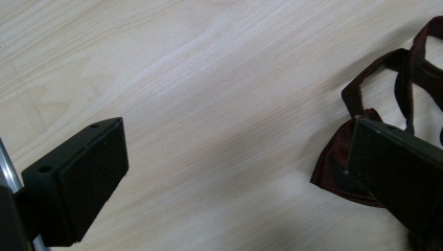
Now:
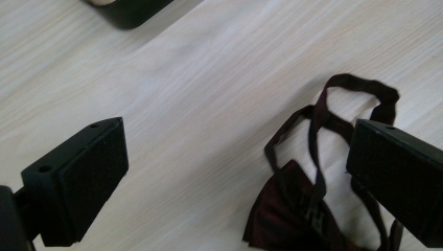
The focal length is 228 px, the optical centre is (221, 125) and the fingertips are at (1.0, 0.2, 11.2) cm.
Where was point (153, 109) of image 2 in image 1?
[223, 42]
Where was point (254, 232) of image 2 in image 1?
[324, 175]
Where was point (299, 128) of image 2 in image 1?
[383, 75]
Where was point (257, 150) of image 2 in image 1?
[333, 93]
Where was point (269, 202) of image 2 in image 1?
[343, 144]
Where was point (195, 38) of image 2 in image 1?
out of view
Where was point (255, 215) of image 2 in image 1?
[326, 158]
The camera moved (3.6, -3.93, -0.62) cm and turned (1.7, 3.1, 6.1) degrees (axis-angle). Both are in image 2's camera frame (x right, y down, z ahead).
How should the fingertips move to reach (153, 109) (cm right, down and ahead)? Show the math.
Match in image 1: (223, 42)
Lens distortion: small
Without the rotation = (223, 42) rotated by (-1.7, -3.1, -6.1) degrees = (202, 50)
Parallax in y = 50 - 109 = -59 px
Pixels from centre = 50 - 125 = -75 px
Depth = (focal length × move down - pixels from centre × move ahead) / parallax = (228 × (-3.93) - (-75) × (-0.62)) / (-59) = (-896.04 - 46.5) / (-59) = -942.54 / (-59) = 16.0 cm
Right of the camera = (x - centre x) × depth / focal length = (153 - 221) × 16.0 / 228 = -4.8 cm
Down from the camera = (y - centre y) × depth / focal length = (109 - 125) × 16.0 / 228 = -1.1 cm
From the fingertips = (right, down, depth) - fingertips = (-4.8, -1.1, 16.0) - (1.0, 0.2, 11.2) = (-5.8, -1.3, 4.8) cm
Is that point where the fingertips would close? no
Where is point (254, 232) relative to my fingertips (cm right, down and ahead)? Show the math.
Match in image 1: (324, 175)
Lens distortion: small
Without the rotation = (324, 175) rotated by (-1.7, -3.1, -6.1) degrees = (315, 170)
Parallax in y = 170 - 232 = -62 px
Pixels from centre = 170 - 125 = 45 px
Depth = (focal length × move down - pixels from centre × move ahead) / parallax = (228 × (-3.93) - 45 × (-0.62)) / (-62) = (-896.04 - (-27.9)) / (-62) = -868.14 / (-62) = 14.0 cm
Right of the camera = (x - centre x) × depth / focal length = (254 - 221) × 14.0 / 228 = 2.0 cm
Down from the camera = (y - centre y) × depth / focal length = (232 - 125) × 14.0 / 228 = 6.6 cm
From the fingertips = (right, down, depth) - fingertips = (2.0, 6.6, 14.0) - (1.0, 0.2, 11.2) = (1.0, 6.4, 2.8) cm
Is that point where the fingertips would close? no
